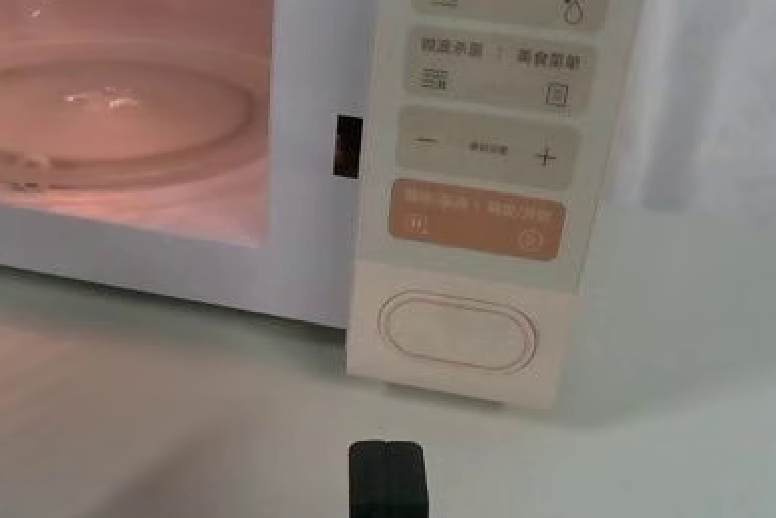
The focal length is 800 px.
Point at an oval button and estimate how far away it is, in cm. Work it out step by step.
Location: (430, 325)
Edge pixels: (379, 316), (535, 345)
Size in pixels = √((535 − 379)² + (345 − 316)²) = 159 px
Actual size ≈ 5.8 cm
Depth = focal length × actual size ÷ size in pixels = 800 × 5.8 ÷ 159 = 29.2 cm
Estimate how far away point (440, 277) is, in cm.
28.4
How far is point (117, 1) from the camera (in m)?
0.600
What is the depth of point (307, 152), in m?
0.281
